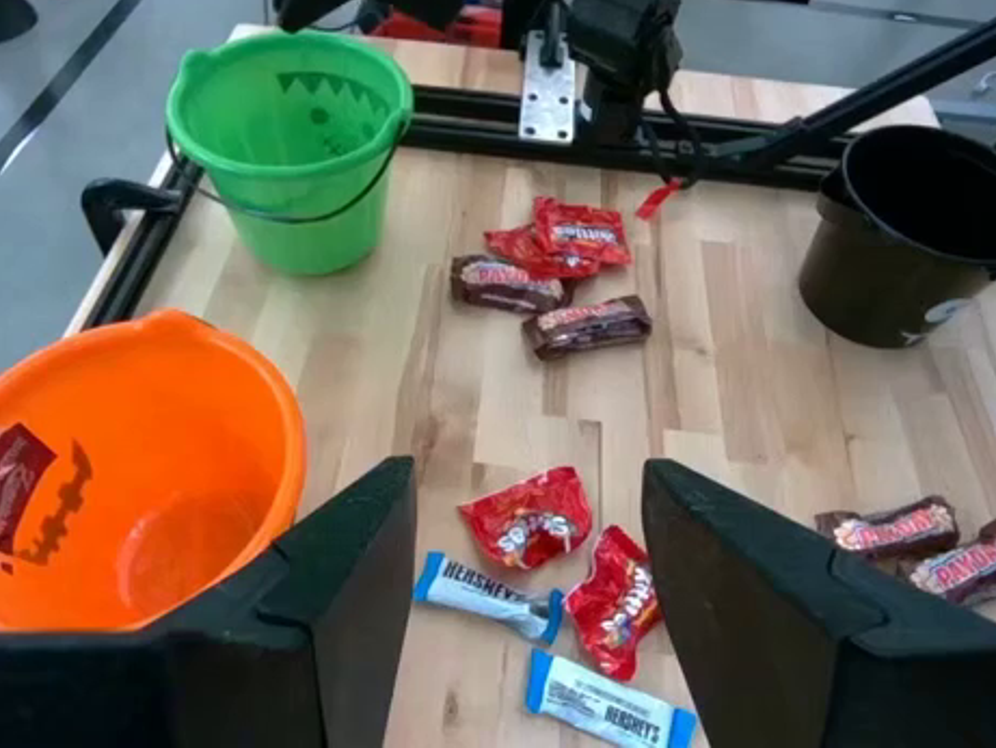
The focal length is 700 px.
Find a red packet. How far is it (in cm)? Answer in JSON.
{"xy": [532, 519], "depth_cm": 43.6}
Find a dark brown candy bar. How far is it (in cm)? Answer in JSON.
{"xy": [571, 329], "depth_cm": 52.0}
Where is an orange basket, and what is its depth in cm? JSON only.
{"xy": [109, 489], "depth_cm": 40.7}
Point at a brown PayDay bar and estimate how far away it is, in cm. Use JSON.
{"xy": [988, 567], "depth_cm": 42.6}
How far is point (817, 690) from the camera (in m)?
0.063
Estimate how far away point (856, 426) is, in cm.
50.9
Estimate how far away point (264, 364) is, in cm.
35.1
